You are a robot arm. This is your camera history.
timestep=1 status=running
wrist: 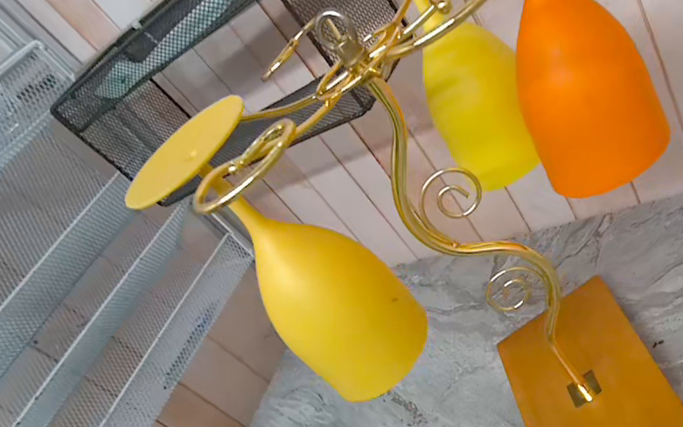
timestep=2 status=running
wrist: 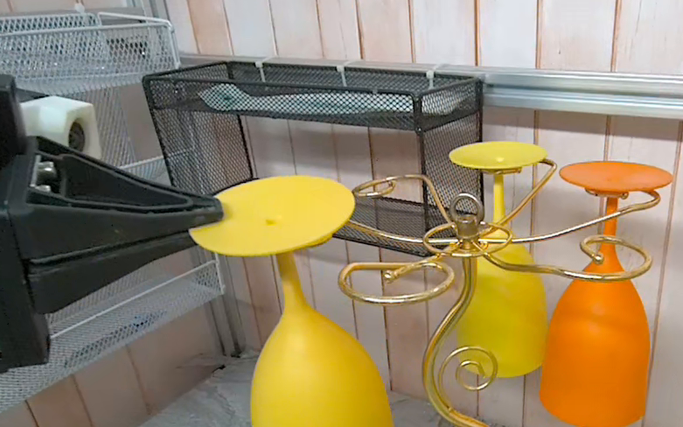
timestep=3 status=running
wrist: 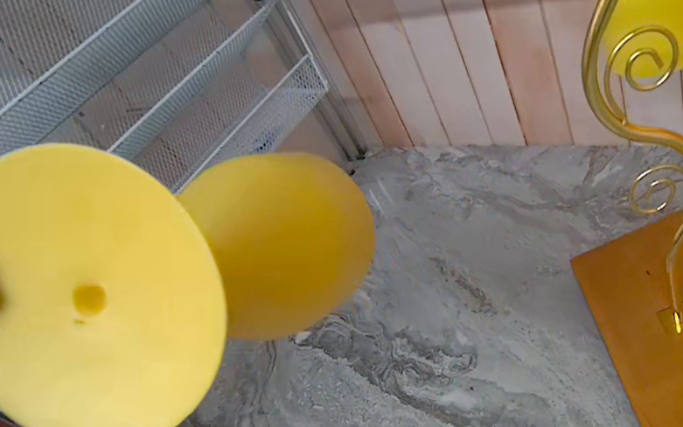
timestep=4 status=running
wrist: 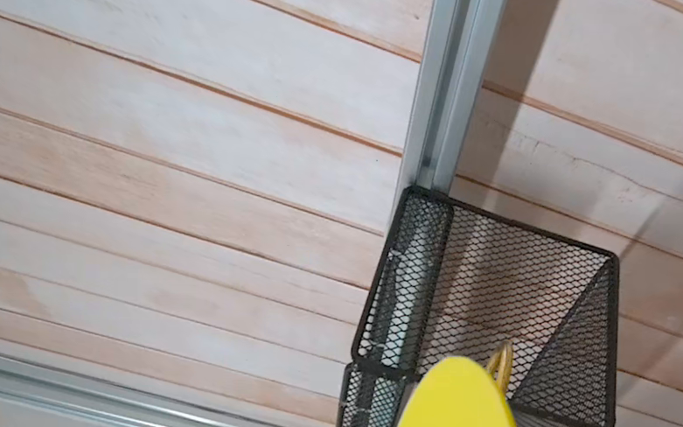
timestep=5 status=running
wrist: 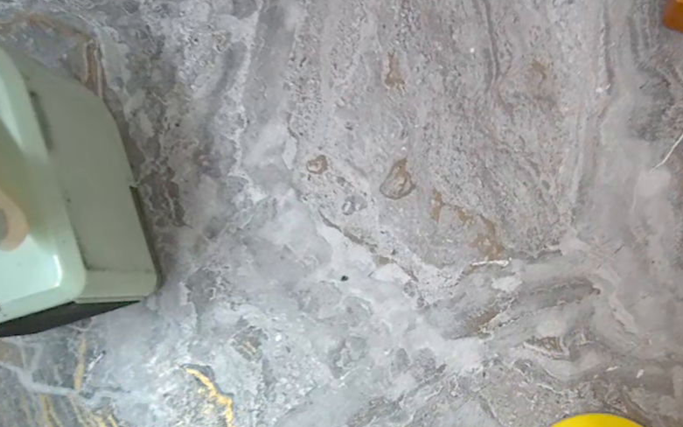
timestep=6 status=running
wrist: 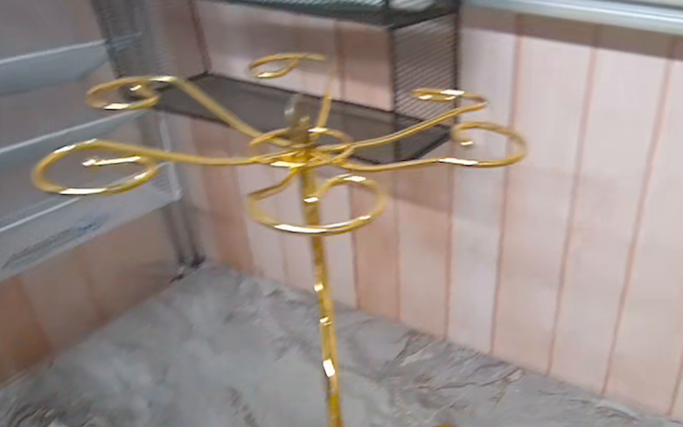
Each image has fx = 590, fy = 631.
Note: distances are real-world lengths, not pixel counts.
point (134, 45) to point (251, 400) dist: 14.0 inches
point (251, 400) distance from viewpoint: 26.3 inches
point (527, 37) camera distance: 21.9 inches
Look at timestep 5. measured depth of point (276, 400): 9.7 inches
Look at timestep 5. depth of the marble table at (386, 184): 10.1 inches
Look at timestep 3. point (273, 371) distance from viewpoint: 26.0 inches
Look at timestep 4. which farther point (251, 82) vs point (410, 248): Point (251, 82)
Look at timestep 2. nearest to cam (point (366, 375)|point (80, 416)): Point (366, 375)
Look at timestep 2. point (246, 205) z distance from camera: 12.5 inches
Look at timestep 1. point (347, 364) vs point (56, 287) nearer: Point (347, 364)
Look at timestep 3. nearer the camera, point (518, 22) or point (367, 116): Point (518, 22)
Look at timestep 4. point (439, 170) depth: 12.8 inches
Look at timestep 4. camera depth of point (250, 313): 22.0 inches
